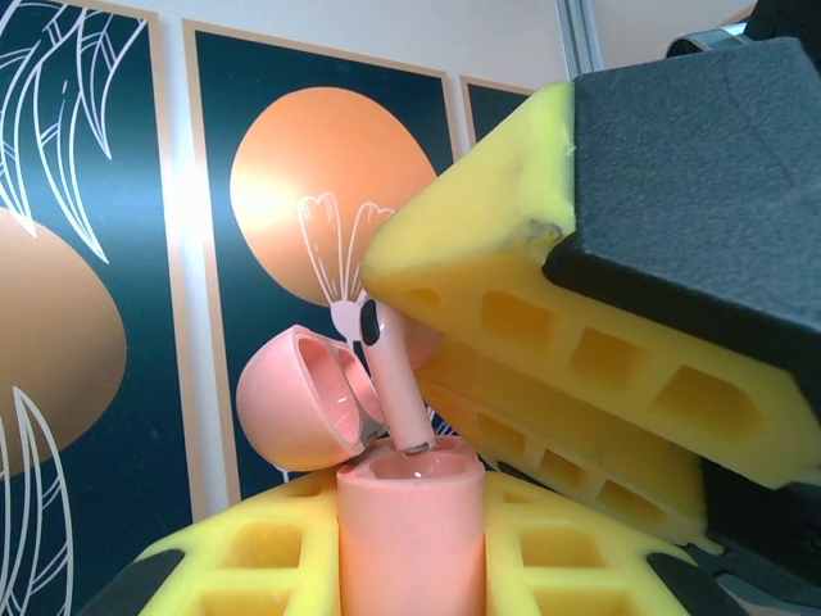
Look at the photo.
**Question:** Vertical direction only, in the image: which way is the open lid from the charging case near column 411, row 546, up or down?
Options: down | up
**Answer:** up

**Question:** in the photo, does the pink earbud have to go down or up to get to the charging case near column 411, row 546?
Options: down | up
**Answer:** down

